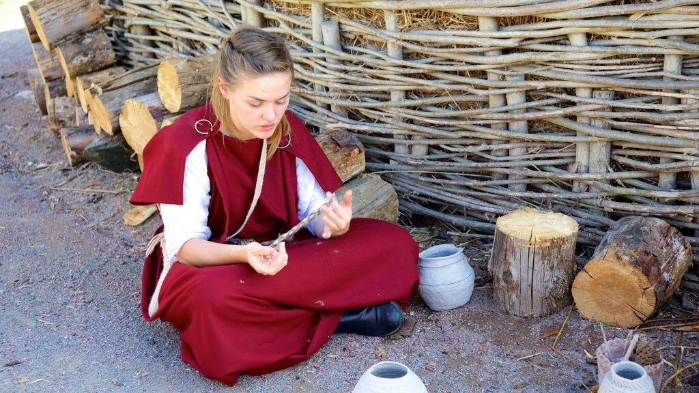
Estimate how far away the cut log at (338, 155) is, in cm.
362.5
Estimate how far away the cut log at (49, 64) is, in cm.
542.6
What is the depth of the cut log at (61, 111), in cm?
527.0
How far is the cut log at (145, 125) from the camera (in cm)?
399.8
